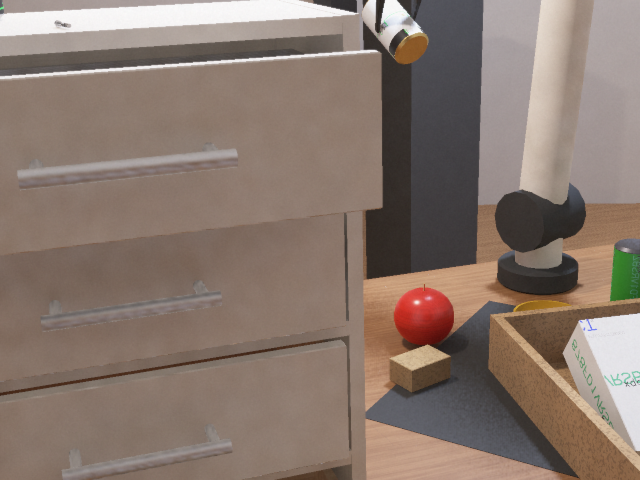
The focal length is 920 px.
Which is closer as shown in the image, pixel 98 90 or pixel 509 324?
pixel 98 90

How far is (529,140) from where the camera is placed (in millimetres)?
1365

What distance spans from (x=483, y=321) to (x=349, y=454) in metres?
0.595

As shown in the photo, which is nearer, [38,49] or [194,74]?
[194,74]

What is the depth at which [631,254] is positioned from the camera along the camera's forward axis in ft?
3.909

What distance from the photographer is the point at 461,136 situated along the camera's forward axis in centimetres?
235.7

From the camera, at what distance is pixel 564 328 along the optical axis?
1.167 metres

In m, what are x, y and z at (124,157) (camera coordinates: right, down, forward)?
(-0.115, -0.049, 0.541)

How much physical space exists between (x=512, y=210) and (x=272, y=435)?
2.558 ft

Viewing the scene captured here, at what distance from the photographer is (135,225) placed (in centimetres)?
55.5

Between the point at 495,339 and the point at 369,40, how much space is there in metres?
1.529

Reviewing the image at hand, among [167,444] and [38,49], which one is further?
[167,444]

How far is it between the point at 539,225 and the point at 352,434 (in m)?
0.700

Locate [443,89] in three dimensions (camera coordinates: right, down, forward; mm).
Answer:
(310, -377, 2302)

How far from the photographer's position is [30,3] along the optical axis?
4.077 metres

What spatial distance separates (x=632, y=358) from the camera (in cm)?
95.2

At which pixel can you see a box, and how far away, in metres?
(419,368), 1.119 metres

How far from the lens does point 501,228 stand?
1.424 metres
